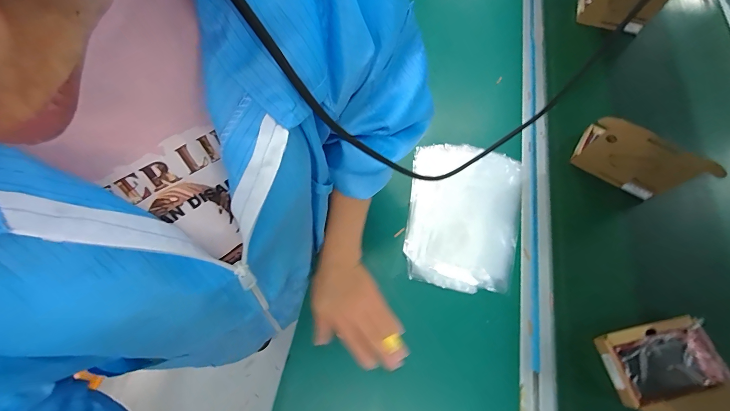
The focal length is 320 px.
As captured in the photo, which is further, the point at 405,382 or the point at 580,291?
the point at 580,291

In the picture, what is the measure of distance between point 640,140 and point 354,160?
40.3 centimetres

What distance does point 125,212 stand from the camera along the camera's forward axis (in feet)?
0.518

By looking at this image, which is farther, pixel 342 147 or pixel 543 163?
pixel 543 163

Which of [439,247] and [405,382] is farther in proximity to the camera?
[439,247]

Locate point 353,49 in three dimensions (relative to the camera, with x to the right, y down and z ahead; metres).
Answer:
(-0.008, -0.101, 0.209)

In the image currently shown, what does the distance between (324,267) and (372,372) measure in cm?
16.1

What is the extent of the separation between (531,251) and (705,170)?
0.230m

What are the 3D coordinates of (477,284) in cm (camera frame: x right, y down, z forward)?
(16.0, 11.2, 45.7)

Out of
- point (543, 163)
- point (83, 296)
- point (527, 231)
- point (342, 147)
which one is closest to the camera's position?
point (83, 296)

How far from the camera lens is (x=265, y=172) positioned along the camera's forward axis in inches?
7.13

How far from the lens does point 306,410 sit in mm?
404

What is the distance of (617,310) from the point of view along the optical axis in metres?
0.489

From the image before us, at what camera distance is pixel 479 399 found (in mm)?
410

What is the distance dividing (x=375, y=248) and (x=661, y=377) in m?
0.394

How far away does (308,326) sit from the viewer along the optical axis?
0.446 meters

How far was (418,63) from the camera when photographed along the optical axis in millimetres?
323

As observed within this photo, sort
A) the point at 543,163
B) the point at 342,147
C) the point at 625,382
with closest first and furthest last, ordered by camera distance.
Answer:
1. the point at 342,147
2. the point at 625,382
3. the point at 543,163

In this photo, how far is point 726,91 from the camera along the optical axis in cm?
67.5

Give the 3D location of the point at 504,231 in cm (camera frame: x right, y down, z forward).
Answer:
(21.3, 4.0, 49.2)

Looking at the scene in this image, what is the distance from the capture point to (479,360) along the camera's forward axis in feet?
1.398

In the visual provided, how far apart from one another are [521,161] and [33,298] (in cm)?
60.2

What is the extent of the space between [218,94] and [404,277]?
36.6 cm
